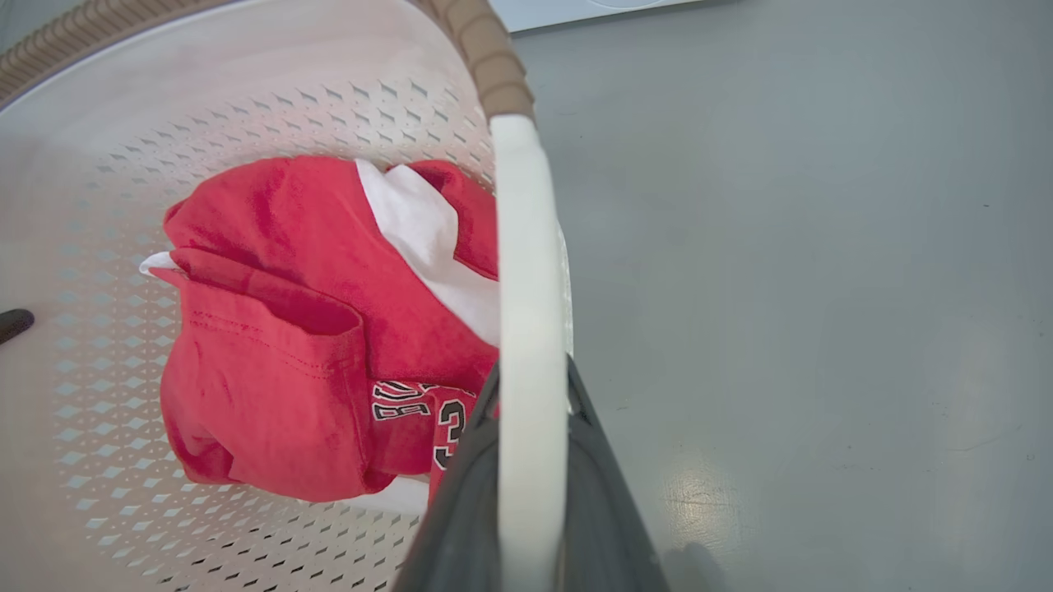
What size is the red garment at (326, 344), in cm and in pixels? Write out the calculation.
True size ~ 15.5 cm
Edge pixels: (314, 157), (337, 498)
Size in pixels = sqrt((337 - 314)**2 + (498 - 157)**2) = 342 px
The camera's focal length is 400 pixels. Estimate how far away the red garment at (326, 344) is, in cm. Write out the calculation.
Depth = focal length * true size / size in pixels = 400 * 15.5 / 342 = 18.1 cm
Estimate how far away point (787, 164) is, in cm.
21.5
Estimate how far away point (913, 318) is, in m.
0.19
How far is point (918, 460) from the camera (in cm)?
19.0
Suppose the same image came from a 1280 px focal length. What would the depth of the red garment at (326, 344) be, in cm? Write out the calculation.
Depth = focal length * true size / size in pixels = 1280 * 15.5 / 342 = 58.0 cm
